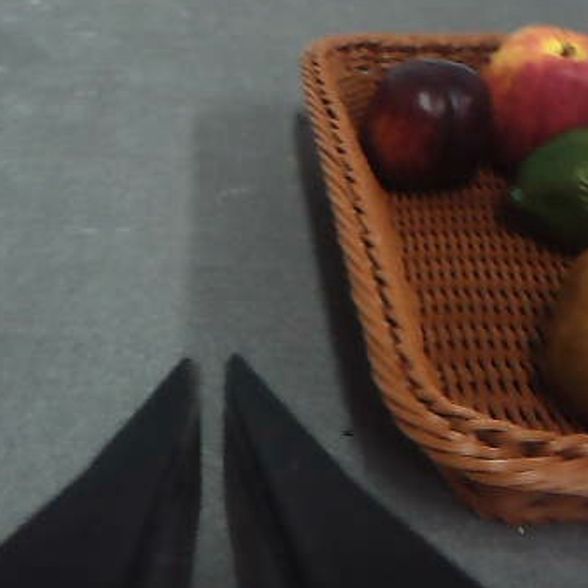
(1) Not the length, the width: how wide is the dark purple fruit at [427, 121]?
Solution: around 5.9 centimeters
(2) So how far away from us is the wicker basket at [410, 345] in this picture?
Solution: around 24.0 centimeters
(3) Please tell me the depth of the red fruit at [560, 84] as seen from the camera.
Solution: around 37.6 centimeters
